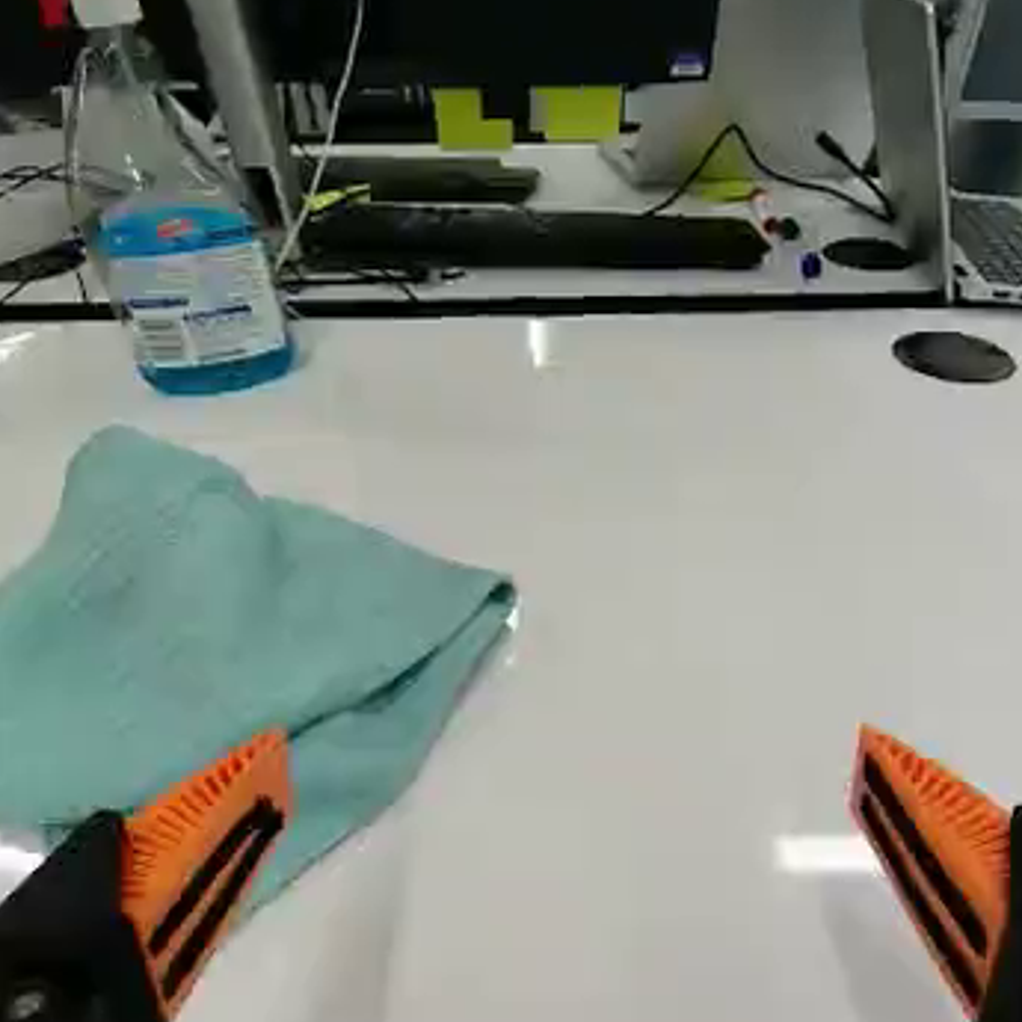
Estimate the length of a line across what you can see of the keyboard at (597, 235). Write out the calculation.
Real span: about 43.7 cm
Edge pixels: (303, 233), (762, 237)
Apparent span = sqrt((762 - 303)^2 + (237 - 233)^2) = 459 px
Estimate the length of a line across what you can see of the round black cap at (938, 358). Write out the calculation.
Real span: about 8.9 cm
Edge pixels: (896, 358), (1011, 358)
Apparent span = 1011 - 896 = 115 px
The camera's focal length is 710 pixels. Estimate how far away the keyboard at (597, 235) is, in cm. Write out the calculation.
Distance = focal length * real span / apparent span = 710 * 43.7 / 459 = 67.6 cm
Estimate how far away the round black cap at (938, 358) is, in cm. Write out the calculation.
Distance = focal length * real span / apparent span = 710 * 8.9 / 115 = 54.9 cm
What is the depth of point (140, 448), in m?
0.327
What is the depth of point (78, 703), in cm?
26.9
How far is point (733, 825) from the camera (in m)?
0.252
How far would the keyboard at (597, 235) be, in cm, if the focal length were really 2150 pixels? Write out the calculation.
Distance = focal length * real span / apparent span = 2150 * 43.7 / 459 = 204.7 cm
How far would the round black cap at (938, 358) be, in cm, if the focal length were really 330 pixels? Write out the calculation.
Distance = focal length * real span / apparent span = 330 * 8.9 / 115 = 25.5 cm
